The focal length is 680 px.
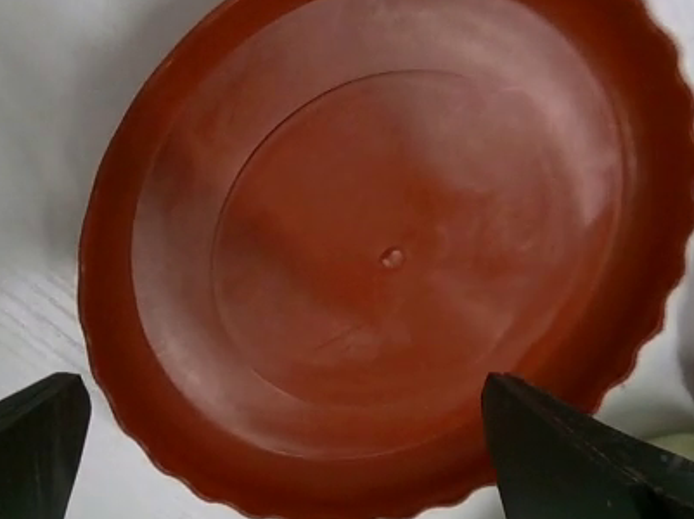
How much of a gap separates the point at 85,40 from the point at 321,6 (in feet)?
0.174

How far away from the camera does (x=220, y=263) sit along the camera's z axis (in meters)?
0.178

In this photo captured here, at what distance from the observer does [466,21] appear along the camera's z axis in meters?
0.172

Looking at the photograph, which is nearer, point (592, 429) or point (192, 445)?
point (592, 429)

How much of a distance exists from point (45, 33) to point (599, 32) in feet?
0.437

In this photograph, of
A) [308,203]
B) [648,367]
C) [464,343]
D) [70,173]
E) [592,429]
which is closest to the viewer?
[592,429]

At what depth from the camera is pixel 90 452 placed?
192 millimetres

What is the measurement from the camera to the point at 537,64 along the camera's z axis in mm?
183

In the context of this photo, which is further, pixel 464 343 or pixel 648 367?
pixel 648 367

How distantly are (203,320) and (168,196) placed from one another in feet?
0.122

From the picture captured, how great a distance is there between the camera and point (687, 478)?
87 millimetres

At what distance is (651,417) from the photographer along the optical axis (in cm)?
26.1

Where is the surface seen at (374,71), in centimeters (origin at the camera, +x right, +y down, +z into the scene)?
(0.6, -4.6, 17.0)

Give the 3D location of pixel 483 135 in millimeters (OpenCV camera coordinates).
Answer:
(36, -33, 187)

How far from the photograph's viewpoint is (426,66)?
174mm

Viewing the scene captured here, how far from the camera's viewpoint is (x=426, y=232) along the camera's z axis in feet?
0.635

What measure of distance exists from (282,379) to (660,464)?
125 mm

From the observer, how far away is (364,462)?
222mm

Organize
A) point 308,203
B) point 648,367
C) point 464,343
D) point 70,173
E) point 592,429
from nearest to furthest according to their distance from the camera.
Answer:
point 592,429 < point 70,173 < point 308,203 < point 464,343 < point 648,367

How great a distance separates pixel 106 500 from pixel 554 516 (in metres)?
0.146

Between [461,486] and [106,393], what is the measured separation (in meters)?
0.124

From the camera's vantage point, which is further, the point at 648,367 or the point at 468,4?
the point at 648,367

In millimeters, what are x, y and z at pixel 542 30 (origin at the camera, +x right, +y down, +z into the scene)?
(49, -58, 179)
